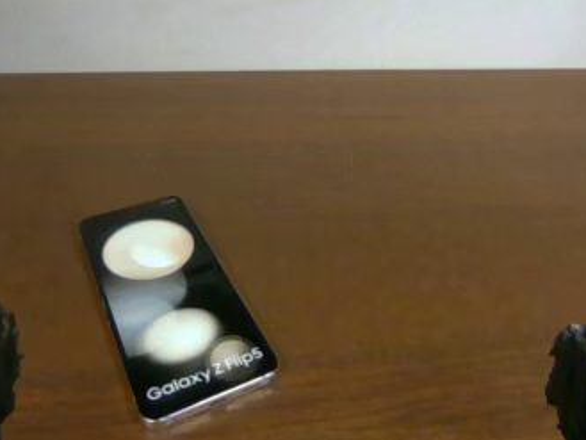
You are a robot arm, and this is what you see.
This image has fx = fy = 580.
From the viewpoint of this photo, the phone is 292 millimetres away.
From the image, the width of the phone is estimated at 69 millimetres.
